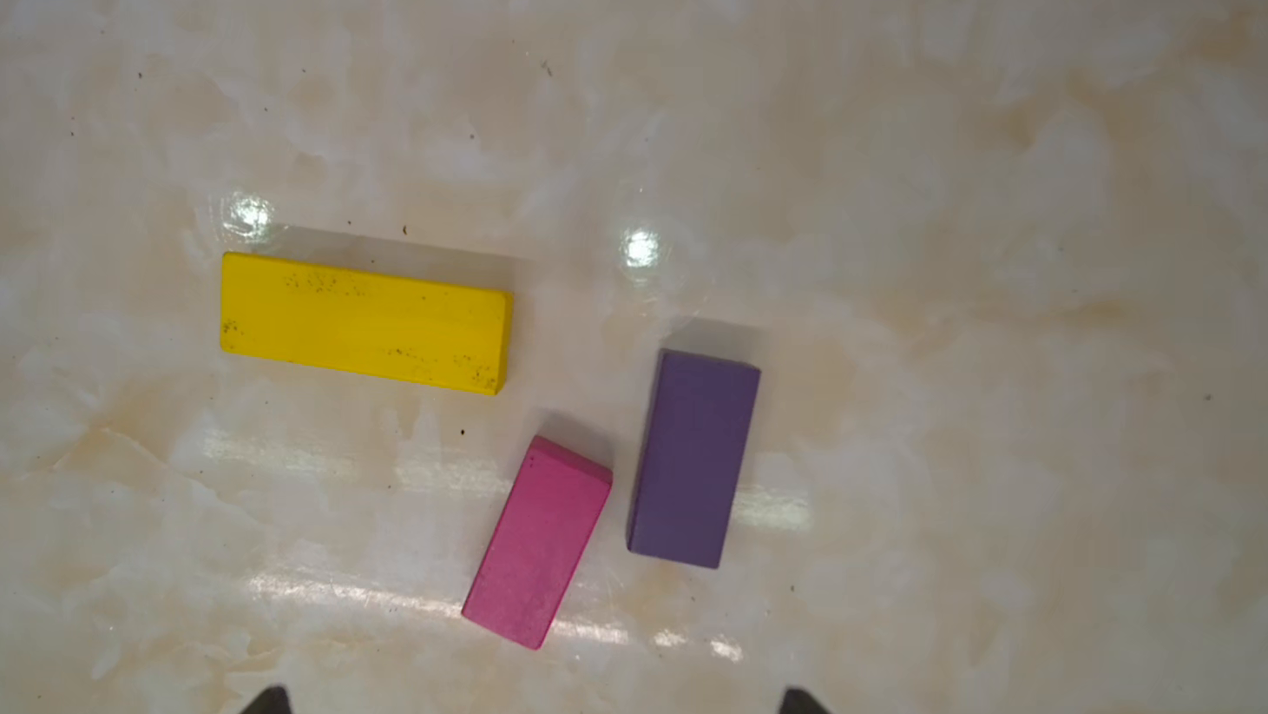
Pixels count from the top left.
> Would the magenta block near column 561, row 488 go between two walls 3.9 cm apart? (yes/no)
yes
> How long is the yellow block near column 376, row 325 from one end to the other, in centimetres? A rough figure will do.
9 cm
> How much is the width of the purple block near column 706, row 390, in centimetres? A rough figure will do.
3 cm
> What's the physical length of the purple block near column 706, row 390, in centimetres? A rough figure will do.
6 cm
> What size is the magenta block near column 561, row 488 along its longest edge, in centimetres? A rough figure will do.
6 cm
